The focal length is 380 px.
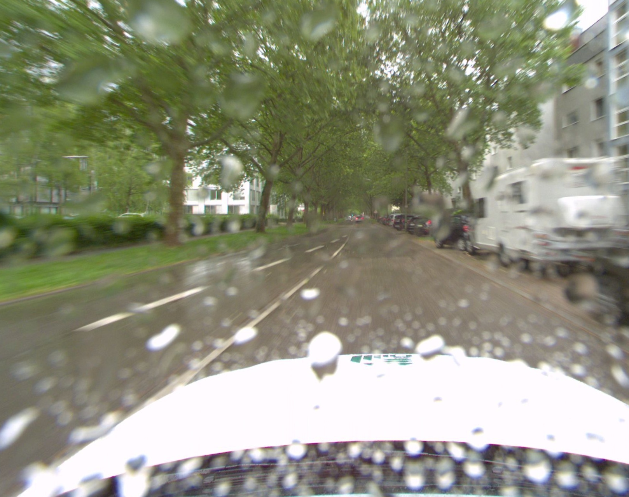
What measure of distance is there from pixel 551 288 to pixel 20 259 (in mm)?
18725

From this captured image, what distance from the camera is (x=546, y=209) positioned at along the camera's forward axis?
25.6 feet

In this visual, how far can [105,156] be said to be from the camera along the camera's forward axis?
4672 cm

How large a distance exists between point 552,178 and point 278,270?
25.9ft

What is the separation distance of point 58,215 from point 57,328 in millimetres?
15869

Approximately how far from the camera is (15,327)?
6809mm

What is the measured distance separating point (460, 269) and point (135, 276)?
31.6 feet

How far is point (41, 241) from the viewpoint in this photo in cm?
1778

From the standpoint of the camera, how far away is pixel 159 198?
53624mm

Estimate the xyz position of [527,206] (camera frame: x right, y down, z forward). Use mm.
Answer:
(5044, -964, 8146)

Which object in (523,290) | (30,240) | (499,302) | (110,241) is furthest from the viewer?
(110,241)

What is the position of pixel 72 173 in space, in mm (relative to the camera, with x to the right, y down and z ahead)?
(-22185, -7213, 39392)

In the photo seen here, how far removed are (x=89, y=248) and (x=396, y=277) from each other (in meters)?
16.9

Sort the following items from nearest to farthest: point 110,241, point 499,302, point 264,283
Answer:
point 499,302, point 264,283, point 110,241

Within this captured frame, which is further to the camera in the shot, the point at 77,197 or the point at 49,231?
the point at 77,197

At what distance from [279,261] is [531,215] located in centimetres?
869

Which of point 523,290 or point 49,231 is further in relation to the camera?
point 49,231

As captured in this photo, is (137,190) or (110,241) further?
(137,190)

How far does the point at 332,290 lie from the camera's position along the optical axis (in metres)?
8.05

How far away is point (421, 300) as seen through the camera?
6.69 m

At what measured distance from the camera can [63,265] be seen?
514 inches

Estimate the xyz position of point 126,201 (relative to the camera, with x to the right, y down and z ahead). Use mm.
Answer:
(-23418, -6167, 53028)

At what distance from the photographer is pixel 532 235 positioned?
26.4 ft
